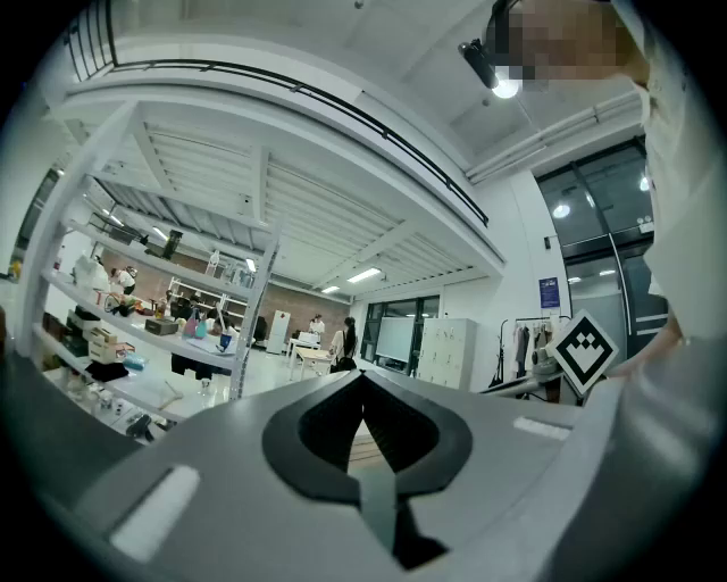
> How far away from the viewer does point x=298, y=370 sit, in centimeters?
Depth: 411.9 centimeters.
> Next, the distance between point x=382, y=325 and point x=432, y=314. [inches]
Around 73.4 inches.
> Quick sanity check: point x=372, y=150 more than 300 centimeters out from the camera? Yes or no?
no
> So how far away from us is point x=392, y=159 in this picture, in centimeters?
Looks like 144.5 centimeters.
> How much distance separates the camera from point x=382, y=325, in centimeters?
Maybe 551.1 centimeters.
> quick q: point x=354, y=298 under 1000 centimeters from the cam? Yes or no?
yes
